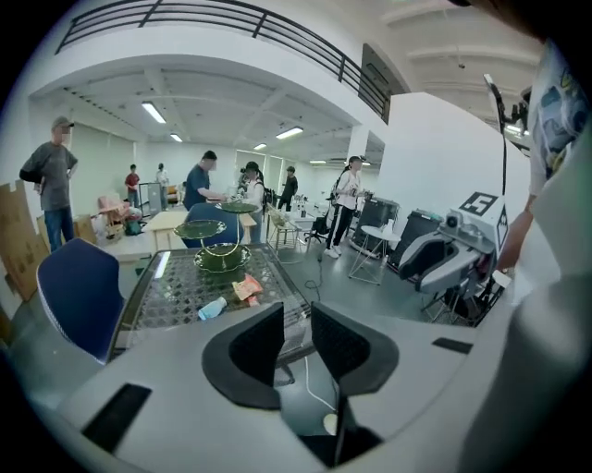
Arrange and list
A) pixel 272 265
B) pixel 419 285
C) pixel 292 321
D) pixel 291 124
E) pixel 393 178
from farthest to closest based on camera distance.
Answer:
pixel 291 124, pixel 393 178, pixel 272 265, pixel 292 321, pixel 419 285

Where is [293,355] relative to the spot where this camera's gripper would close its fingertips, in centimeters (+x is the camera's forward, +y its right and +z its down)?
(17.2, -1.8, 24.4)

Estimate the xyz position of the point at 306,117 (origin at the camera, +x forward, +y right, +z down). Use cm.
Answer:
(264.1, 20.3, -268.9)

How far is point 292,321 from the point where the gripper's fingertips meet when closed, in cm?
34.7

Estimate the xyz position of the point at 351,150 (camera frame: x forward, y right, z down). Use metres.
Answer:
(2.348, 1.021, -1.634)

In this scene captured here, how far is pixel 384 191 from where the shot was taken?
9.025ft

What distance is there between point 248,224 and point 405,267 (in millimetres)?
1815

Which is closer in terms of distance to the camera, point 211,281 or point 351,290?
point 211,281

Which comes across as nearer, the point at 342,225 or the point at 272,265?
the point at 272,265

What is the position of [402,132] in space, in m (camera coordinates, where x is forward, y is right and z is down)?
(2.147, 2.231, -2.184)

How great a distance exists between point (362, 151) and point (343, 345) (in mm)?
2985

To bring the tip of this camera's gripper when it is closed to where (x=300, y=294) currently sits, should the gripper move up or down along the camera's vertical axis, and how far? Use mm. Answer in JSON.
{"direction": "down", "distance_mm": 166}

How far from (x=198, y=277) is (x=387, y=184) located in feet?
11.408

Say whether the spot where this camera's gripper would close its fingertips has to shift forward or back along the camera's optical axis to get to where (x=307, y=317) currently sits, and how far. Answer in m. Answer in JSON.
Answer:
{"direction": "forward", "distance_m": 0.291}

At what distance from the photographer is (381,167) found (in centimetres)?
272.7

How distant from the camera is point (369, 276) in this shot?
1.809m

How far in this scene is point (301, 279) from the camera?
1.571m

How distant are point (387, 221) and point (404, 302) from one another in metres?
1.387

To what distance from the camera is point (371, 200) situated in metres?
2.306

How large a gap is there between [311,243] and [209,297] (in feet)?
8.205

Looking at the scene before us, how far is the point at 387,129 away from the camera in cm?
239.8

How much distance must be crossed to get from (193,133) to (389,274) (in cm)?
690.9

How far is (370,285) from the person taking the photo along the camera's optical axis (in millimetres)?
1627

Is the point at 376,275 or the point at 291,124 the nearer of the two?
the point at 376,275

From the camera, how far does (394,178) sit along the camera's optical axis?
8.255 feet

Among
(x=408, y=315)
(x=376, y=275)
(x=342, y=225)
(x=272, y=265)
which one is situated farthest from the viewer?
(x=342, y=225)

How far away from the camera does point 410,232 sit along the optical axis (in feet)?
5.898
